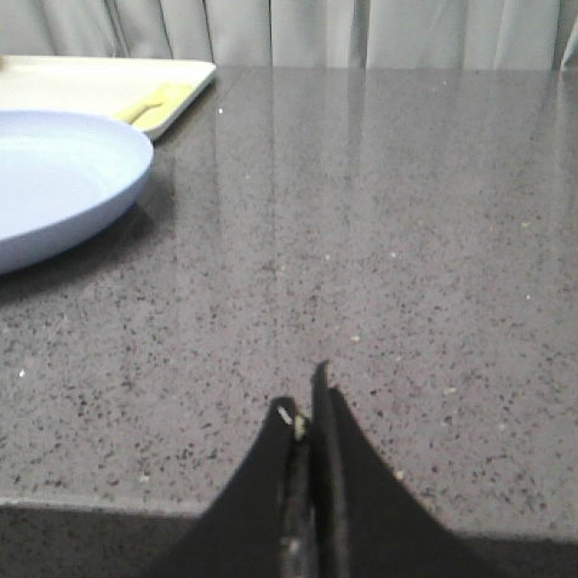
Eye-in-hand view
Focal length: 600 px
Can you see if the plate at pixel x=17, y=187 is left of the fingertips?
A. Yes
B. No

A

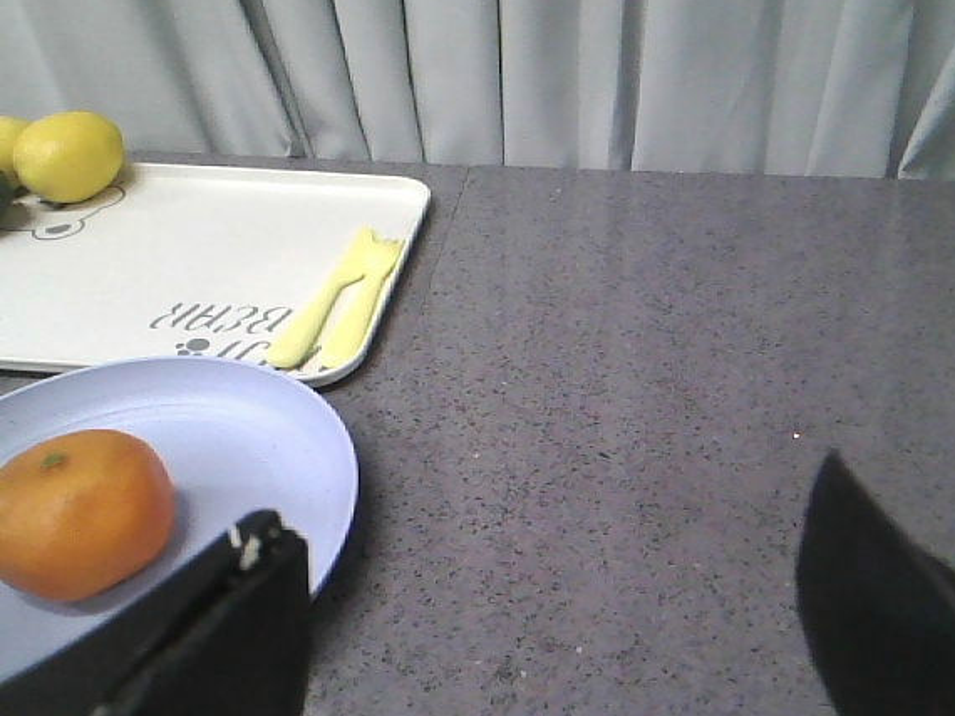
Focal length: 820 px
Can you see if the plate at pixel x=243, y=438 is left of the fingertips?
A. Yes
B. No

A

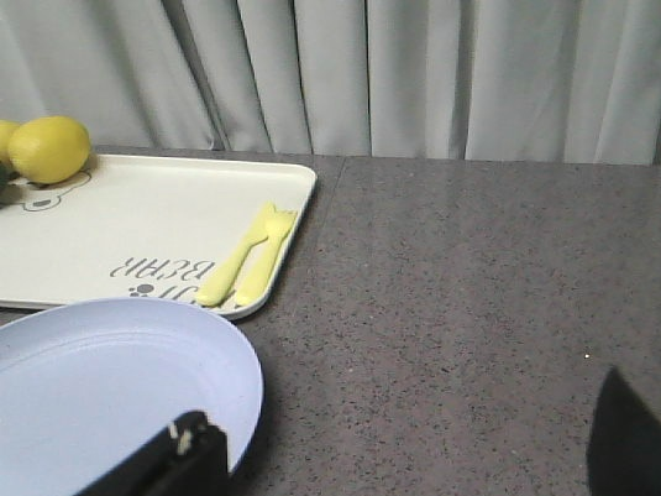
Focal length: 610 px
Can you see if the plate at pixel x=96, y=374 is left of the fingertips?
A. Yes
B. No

A

